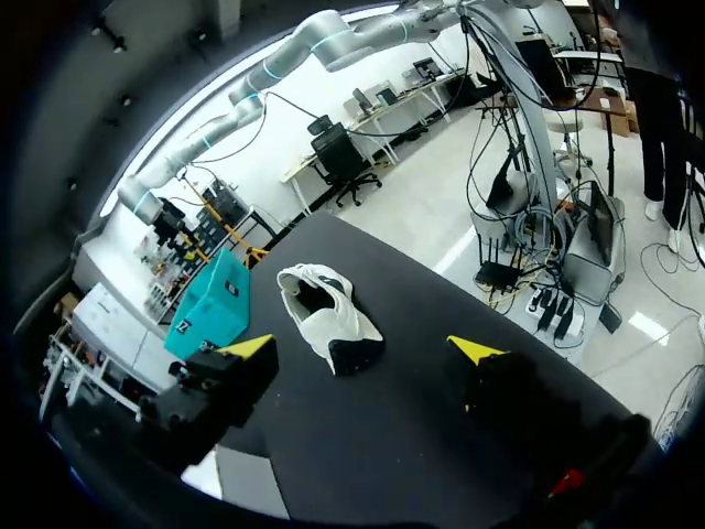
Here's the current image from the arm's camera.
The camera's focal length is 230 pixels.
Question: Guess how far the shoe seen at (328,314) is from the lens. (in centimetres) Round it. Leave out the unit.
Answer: 27

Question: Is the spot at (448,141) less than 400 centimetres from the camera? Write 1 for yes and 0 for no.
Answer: 1

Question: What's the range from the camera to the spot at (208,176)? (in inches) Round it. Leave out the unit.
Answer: 100

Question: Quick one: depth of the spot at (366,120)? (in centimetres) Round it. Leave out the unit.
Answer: 278

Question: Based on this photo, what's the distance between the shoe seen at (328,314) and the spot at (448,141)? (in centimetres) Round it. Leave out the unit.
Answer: 313

